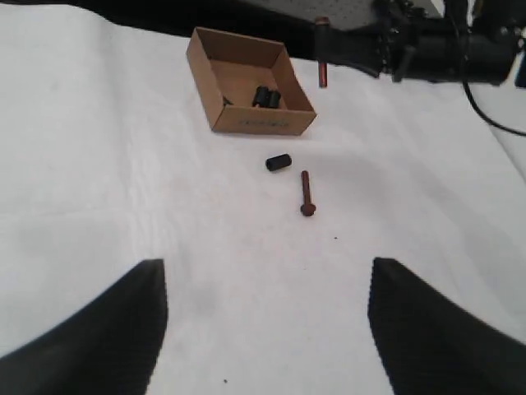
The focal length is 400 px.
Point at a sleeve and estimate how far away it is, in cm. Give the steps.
Pixel: (280, 162)
Opposite edges: (265, 166), (291, 159)
Apparent size = √((291 − 265)² + (166 − 159)²) = 27 px
Physical size ≈ 3.8 cm
Depth = focal length × physical size / apparent size = 400 × 3.8 / 27 = 56.3 cm
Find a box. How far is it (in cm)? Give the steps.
Pixel: (261, 122)
Opposite edges: (193, 79), (299, 84)
Apparent size = √((299 − 193)² + (84 − 79)²) = 106 px
Physical size ≈ 16.4 cm
Depth = focal length × physical size / apparent size = 400 × 16.4 / 106 = 61.9 cm
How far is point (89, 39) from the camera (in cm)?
54.3
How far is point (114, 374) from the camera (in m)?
0.08
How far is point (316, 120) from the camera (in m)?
0.67
